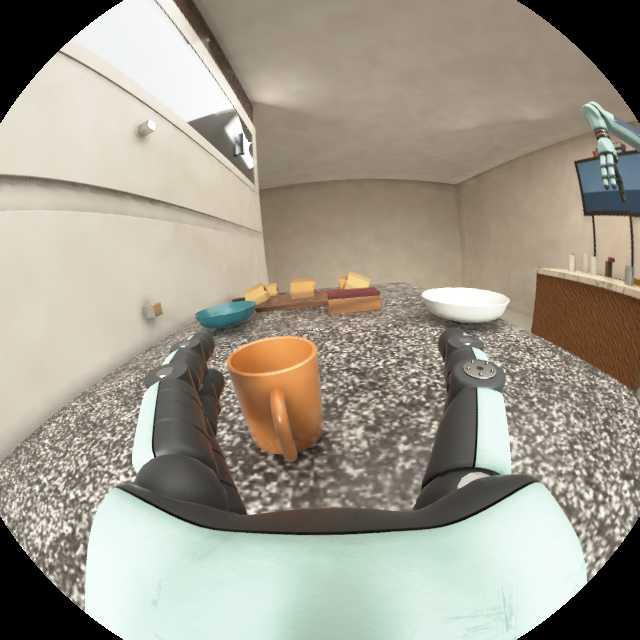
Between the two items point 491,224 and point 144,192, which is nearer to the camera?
point 144,192

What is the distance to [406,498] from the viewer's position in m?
0.136

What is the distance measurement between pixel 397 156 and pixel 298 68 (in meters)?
2.785

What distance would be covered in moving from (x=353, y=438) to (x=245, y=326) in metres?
0.562

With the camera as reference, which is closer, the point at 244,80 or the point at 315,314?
the point at 315,314

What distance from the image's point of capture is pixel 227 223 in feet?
4.174

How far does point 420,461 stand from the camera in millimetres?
171

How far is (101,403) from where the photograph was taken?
26.8cm

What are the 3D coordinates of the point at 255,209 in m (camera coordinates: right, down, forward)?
(-0.588, -1.007, 1.837)

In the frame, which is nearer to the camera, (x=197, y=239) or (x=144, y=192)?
(x=144, y=192)

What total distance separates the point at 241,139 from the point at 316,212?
12.211ft

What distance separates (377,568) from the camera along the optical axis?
14 mm

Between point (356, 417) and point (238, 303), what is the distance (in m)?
0.690

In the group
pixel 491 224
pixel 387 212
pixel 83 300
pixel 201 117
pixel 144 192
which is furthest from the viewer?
pixel 387 212

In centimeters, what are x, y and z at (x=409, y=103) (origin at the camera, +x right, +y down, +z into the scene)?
(103.7, -250.9, 161.1)

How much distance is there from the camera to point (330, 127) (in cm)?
228.3

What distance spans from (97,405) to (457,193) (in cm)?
684.3

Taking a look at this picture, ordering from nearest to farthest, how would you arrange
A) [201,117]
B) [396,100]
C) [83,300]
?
[83,300]
[201,117]
[396,100]

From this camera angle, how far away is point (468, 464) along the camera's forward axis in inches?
1.64

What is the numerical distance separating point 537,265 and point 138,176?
190.58 inches

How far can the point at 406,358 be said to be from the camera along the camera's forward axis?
0.381m

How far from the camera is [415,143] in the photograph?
2.644 m

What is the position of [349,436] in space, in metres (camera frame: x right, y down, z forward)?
(0.032, 0.126, 0.222)
